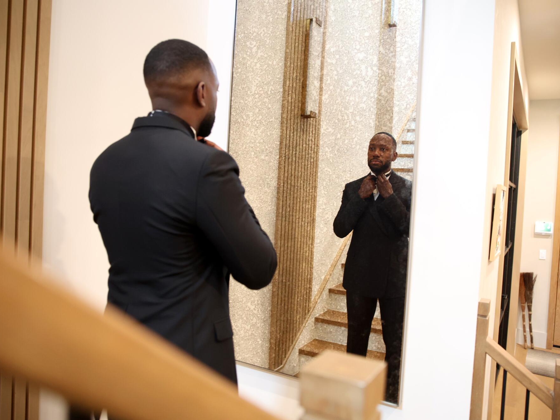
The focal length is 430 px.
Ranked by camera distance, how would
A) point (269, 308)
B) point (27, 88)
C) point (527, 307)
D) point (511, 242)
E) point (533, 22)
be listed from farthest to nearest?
1. point (527, 307)
2. point (511, 242)
3. point (533, 22)
4. point (269, 308)
5. point (27, 88)

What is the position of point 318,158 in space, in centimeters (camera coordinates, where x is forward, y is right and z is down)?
(222, 20, -27)

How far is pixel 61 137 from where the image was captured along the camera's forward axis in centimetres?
178

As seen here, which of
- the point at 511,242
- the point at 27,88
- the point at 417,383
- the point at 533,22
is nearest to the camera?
the point at 27,88

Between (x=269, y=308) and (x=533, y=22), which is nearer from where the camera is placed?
(x=269, y=308)

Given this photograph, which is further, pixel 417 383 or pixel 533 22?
pixel 533 22

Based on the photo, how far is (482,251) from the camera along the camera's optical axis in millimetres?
1875

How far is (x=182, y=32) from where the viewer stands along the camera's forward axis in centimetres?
235

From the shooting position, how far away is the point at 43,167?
5.50ft

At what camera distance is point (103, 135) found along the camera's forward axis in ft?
6.44

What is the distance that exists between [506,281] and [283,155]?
300cm

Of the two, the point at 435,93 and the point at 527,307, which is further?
the point at 527,307

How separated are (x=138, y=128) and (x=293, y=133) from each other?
1285 millimetres

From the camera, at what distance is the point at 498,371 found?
3.84m

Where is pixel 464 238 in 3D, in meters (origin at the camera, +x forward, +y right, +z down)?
(1.89, 0.82, 0.13)

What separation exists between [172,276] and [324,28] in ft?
5.52

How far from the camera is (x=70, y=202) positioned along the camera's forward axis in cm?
184

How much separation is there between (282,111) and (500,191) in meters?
1.24

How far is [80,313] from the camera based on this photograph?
228 millimetres

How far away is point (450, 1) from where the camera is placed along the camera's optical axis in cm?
195

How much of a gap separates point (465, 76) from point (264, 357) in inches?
68.9

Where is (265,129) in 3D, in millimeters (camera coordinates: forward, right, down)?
(2417, -81, -452)

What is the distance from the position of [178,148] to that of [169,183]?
0.09m
